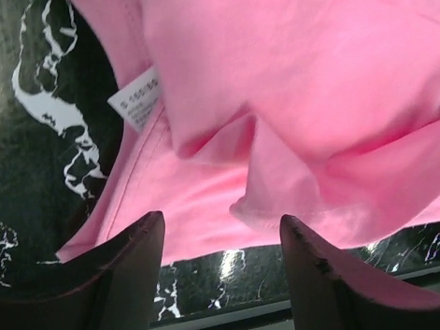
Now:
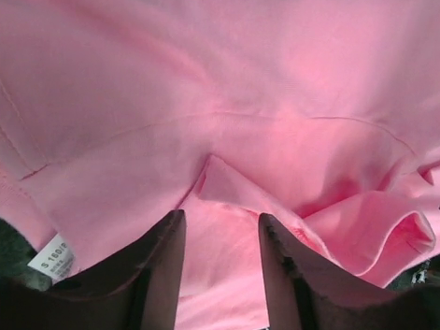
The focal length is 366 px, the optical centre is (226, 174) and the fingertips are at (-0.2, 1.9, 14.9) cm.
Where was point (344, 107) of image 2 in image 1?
out of view
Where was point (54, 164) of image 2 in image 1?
out of view
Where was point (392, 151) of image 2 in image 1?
out of view
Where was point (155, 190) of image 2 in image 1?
[252, 48]
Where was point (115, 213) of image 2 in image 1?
[211, 59]
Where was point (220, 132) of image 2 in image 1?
[327, 3]
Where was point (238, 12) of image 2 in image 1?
out of view
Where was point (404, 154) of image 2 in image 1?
out of view
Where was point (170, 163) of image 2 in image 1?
[273, 23]
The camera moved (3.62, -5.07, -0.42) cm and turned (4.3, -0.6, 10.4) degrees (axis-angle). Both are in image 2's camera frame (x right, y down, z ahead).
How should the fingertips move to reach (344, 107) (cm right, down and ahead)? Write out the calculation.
Same point in image 1: out of view, so can't triangulate
Depth ≈ 18.7 cm
Right of the camera = (x - centre x) × depth / focal length = (344 - 226) × 18.7 / 366 = 6.0 cm
Down from the camera = (y - centre y) × depth / focal length = (107 - 174) × 18.7 / 366 = -3.4 cm
From the fingertips = (right, down, depth) - fingertips = (6.0, -3.4, 18.7) - (-0.2, 1.9, 14.9) = (6.2, -5.3, 3.8) cm
Between the fingers? no
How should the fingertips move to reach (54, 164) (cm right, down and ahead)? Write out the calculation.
Same point in image 1: out of view, so can't triangulate
Depth ≈ 13.3 cm
Right of the camera = (x - centre x) × depth / focal length = (54 - 226) × 13.3 / 366 = -6.3 cm
Down from the camera = (y - centre y) × depth / focal length = (164 - 174) × 13.3 / 366 = -0.4 cm
From the fingertips = (right, down, depth) - fingertips = (-6.3, -0.4, 13.3) - (-0.2, 1.9, 14.9) = (-6.1, -2.3, -1.6) cm
Between the fingers? no
